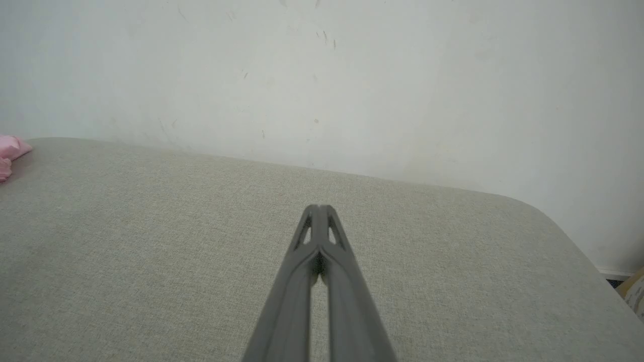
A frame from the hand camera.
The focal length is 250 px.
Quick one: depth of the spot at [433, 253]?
288 mm.
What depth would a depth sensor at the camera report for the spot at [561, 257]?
306 mm.
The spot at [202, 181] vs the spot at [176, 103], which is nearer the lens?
The spot at [202, 181].
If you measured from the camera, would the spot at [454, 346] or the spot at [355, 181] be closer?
The spot at [454, 346].
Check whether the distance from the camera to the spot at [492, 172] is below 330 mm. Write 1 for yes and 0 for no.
0
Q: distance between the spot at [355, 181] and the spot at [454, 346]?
271 mm.
